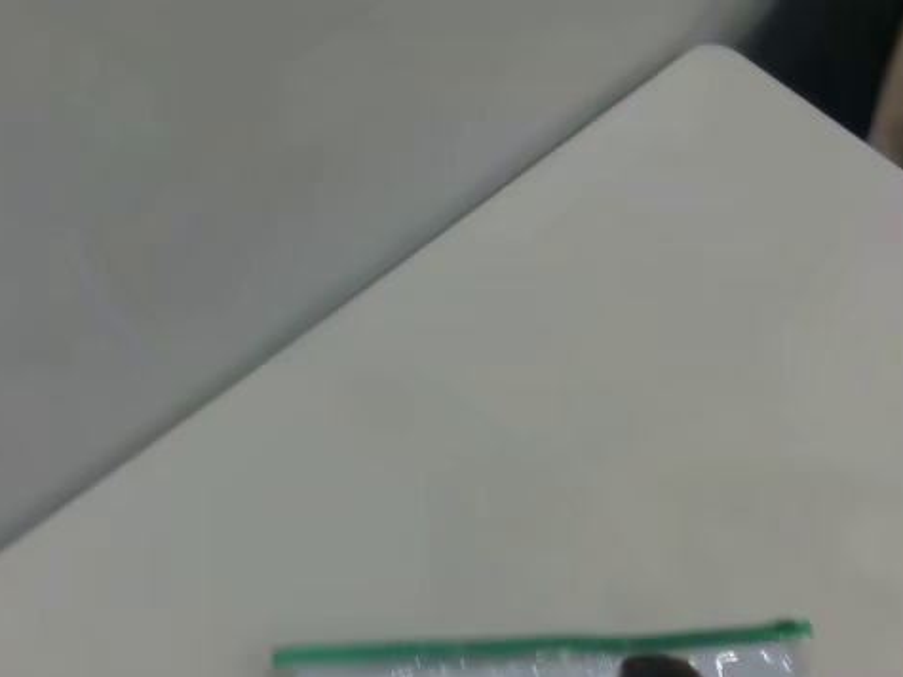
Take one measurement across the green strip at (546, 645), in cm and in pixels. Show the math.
Physical span ≈ 31.1 cm
Endpoints: (272, 659), (809, 632)
Apparent span = √((809 - 272)² + (659 - 632)²) = 538 px
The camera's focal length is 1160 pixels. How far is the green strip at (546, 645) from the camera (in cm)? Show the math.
Depth = focal length × physical span / apparent span = 1160 × 31.1 / 538 = 67.1 cm
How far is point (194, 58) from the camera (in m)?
0.499
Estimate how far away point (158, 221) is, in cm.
56.1
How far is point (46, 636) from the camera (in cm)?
63.8
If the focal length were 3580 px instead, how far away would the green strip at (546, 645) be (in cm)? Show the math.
Depth = focal length × physical span / apparent span = 3580 × 31.1 / 538 = 206.9 cm
